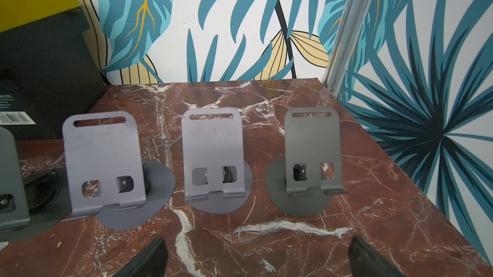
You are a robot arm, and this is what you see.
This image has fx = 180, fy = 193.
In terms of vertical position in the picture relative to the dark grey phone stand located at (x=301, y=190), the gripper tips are further down.
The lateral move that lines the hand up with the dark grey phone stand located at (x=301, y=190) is 0.045 m to the right.
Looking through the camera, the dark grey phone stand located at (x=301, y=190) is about 0.187 m away.
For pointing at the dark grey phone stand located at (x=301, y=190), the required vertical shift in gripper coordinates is down.
